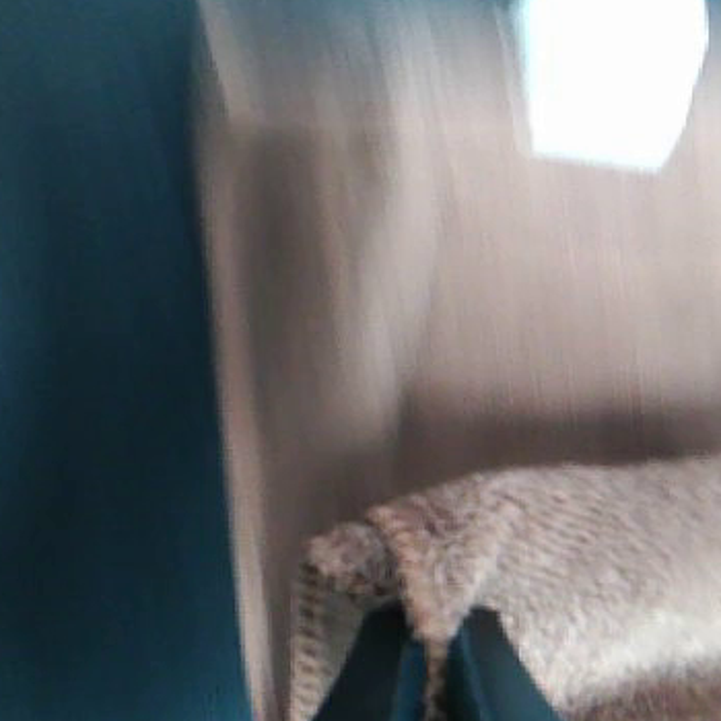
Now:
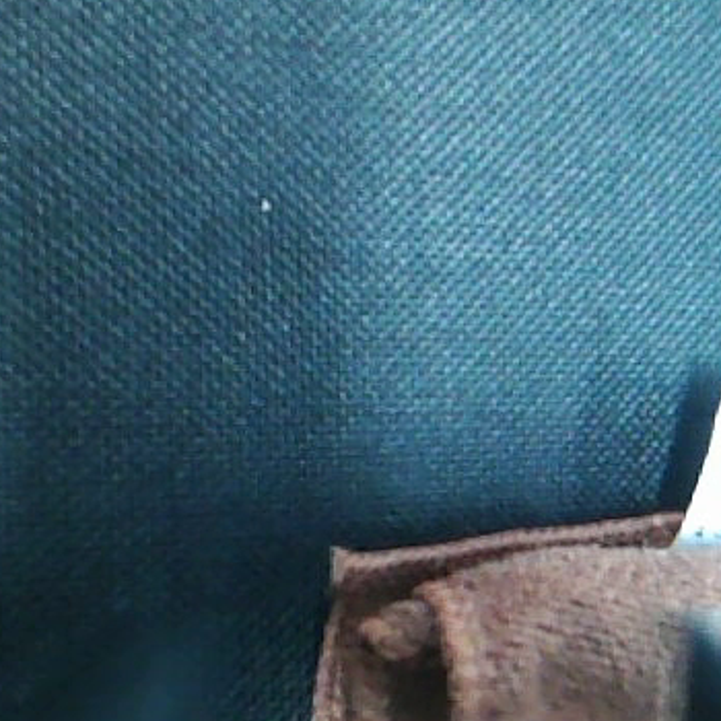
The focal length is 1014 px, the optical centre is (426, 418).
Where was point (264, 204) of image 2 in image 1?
out of view
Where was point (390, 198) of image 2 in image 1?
out of view
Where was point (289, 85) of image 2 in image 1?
out of view
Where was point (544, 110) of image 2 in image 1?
out of view
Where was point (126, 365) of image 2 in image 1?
out of view
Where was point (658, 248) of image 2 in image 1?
out of view
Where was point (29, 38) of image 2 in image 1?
out of view
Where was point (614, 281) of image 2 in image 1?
out of view
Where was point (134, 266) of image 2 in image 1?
out of view
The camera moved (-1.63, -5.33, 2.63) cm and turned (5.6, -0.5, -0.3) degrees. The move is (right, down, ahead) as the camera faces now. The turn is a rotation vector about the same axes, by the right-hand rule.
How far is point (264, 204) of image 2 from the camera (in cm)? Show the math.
Match in image 1: out of view, so can't triangulate
Depth ~ 14.5 cm
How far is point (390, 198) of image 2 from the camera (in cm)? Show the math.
Match in image 1: out of view, so can't triangulate
Depth ~ 15.0 cm
